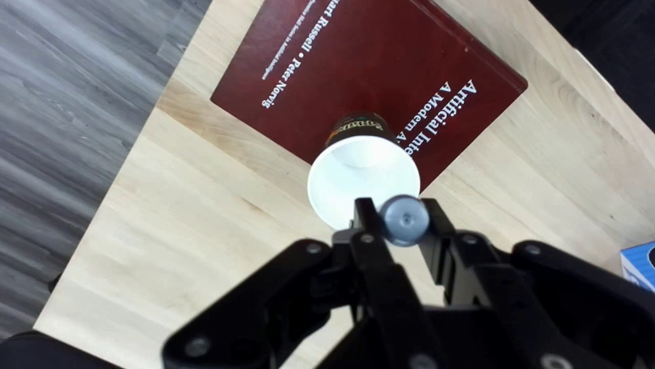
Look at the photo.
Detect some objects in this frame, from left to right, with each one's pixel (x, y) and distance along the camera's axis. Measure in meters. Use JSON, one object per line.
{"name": "dark red book", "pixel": [301, 66], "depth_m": 0.355}
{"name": "white paper cup", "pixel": [361, 157], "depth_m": 0.322}

